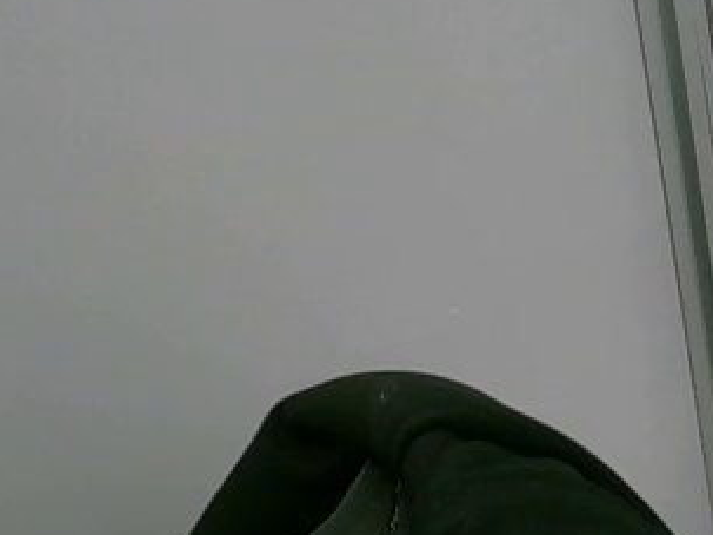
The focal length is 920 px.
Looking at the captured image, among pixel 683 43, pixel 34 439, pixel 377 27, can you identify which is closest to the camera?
pixel 34 439

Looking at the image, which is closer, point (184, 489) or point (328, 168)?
point (184, 489)

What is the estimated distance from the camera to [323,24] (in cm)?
31.9

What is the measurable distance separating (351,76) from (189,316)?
0.11 metres

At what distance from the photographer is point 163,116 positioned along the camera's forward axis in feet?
0.90

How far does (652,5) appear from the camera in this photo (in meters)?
0.45

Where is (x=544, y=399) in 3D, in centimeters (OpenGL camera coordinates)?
(8.1, -5.7, -38.7)

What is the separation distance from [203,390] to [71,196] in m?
0.07

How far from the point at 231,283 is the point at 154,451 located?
0.06m

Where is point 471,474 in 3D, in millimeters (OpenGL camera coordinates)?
(15, -27, -119)

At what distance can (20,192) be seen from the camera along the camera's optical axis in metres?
0.24

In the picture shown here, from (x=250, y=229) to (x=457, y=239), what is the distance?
0.10 metres

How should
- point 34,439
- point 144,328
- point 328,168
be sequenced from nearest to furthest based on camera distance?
point 34,439 → point 144,328 → point 328,168

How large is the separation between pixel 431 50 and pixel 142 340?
16.5 cm

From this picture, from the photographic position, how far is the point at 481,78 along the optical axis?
1.229ft

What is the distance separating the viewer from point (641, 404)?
0.44 meters

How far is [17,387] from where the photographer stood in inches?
9.30

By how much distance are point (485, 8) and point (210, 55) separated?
14.2 centimetres

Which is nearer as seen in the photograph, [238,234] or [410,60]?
[238,234]

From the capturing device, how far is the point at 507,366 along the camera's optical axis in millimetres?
372

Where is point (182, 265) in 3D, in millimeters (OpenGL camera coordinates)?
(-50, 0, -273)

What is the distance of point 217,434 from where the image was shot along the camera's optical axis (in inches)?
10.89

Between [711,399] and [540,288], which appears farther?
[711,399]
